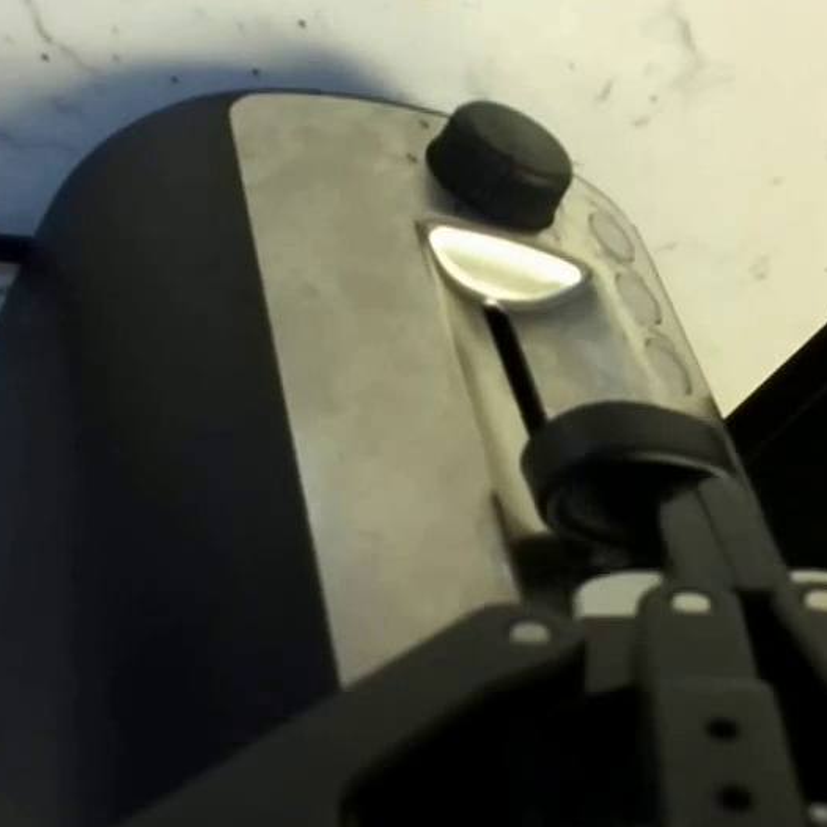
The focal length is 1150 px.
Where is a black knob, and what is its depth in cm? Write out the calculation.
Location: (500, 165)
Edge pixels: (439, 132), (563, 199)
Size in pixels = √((563 − 439)² + (199 − 132)²) = 141 px
True size ≈ 2.8 cm
Depth = focal length × true size / size in pixels = 1150 × 2.8 / 141 = 22.8 cm
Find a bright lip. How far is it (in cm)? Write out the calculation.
Location: (508, 268)
Edge pixels: (433, 254), (572, 293)
Size in pixels = √((572 − 433)² + (293 − 254)²) = 144 px
True size ≈ 2.9 cm
Depth = focal length × true size / size in pixels = 1150 × 2.9 / 144 = 23.2 cm
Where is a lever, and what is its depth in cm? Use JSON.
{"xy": [626, 437], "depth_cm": 17.5}
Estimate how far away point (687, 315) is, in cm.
33.2
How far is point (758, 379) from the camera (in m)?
0.361
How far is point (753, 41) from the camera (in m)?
0.270
